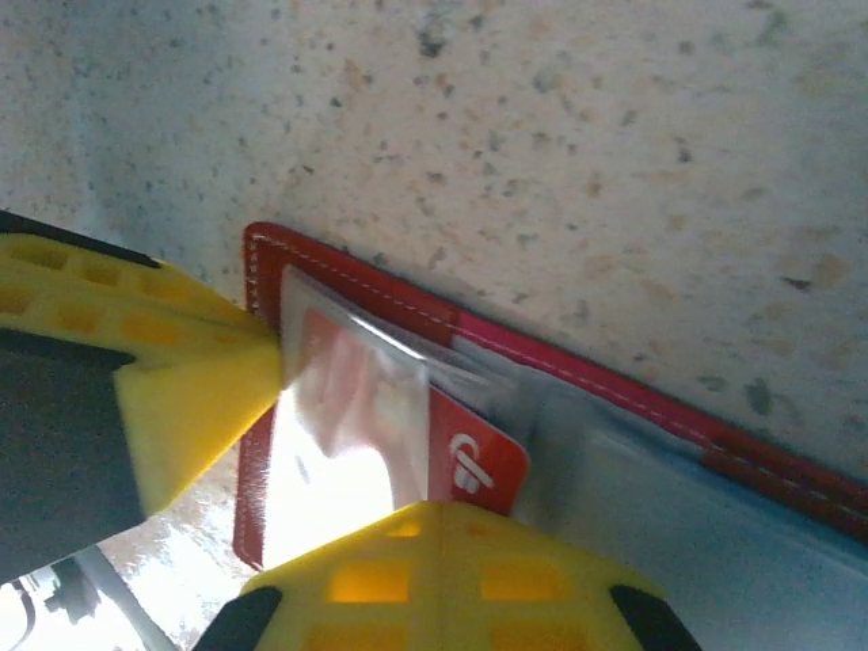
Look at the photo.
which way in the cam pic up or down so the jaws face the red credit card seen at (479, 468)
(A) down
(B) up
(B)
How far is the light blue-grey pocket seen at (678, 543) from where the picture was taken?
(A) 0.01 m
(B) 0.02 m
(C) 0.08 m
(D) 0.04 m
(C)
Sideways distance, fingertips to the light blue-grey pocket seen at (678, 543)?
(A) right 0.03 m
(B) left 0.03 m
(A)
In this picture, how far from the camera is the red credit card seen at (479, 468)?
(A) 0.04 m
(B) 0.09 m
(B)
